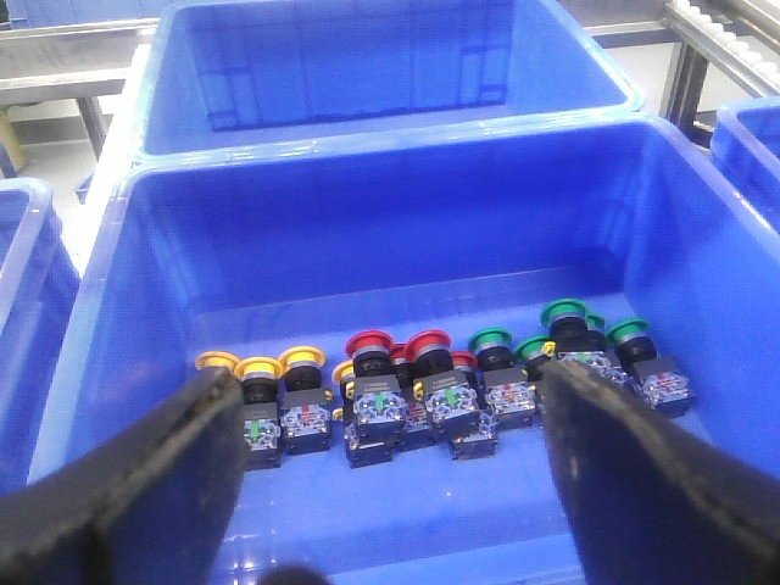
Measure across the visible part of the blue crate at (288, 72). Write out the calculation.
Real size ≈ 43.1 cm
Opposite edges: (143, 81), (618, 69)
Size in pixels = √((618 - 143)² + (81 - 69)²) = 475 px
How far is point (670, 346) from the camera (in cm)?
48.6
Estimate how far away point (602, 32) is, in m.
1.123
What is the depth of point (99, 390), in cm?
32.8
